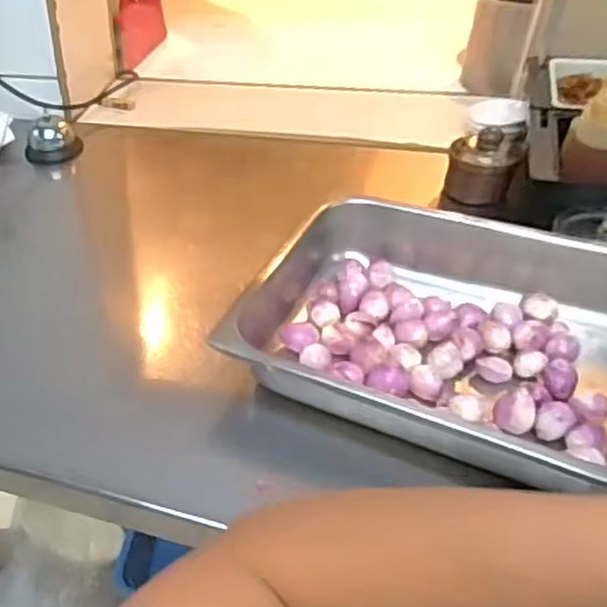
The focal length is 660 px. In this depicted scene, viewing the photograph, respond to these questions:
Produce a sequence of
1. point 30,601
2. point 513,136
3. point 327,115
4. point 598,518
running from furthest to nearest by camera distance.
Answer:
point 327,115
point 513,136
point 30,601
point 598,518

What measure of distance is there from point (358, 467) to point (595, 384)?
0.201 meters

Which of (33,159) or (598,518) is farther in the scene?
(33,159)

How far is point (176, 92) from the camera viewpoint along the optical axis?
1.092 metres

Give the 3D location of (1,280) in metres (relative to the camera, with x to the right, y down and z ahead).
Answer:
(-0.579, -0.046, 1.170)

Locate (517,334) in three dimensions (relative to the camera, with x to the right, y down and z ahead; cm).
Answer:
(16.8, 3.2, 62.3)

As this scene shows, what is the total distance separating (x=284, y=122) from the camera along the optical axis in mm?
1057

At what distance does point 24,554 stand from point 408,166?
27.51 inches

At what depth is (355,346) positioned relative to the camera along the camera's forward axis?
600 mm

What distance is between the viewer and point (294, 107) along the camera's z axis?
108.3 centimetres

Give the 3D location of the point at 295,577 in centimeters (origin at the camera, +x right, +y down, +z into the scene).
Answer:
(-0.5, 12.9, 30.4)

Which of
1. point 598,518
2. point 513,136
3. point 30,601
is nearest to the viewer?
point 598,518

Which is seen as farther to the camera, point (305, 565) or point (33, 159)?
point (33, 159)

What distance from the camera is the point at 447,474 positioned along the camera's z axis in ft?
1.728

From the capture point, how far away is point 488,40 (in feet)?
3.656

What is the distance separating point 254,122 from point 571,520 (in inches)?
33.89

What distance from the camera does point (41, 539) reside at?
74.5cm

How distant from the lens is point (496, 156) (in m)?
0.820

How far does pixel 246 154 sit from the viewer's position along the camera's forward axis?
3.137 ft

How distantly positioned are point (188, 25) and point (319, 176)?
78.7cm

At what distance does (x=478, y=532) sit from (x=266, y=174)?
2.276 ft

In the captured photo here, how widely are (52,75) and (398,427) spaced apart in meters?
0.743

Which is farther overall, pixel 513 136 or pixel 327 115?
pixel 327 115
